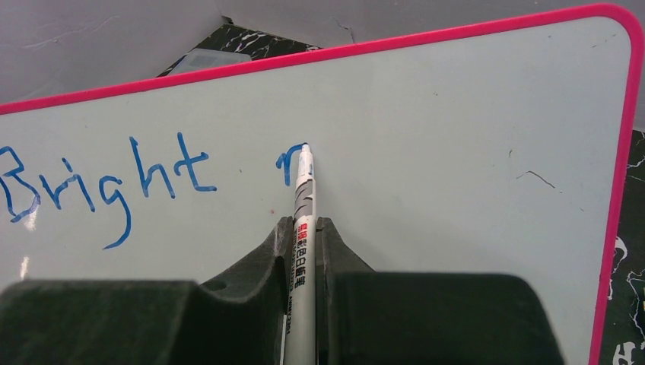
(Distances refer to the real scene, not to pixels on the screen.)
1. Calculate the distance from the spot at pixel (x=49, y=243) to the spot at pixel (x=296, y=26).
23.2 inches
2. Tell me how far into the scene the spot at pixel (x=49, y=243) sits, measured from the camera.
8.7 inches
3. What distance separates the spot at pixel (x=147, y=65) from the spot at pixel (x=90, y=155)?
23.5 inches
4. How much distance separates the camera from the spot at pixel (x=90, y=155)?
7.8 inches
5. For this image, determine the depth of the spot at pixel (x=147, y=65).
27.3 inches
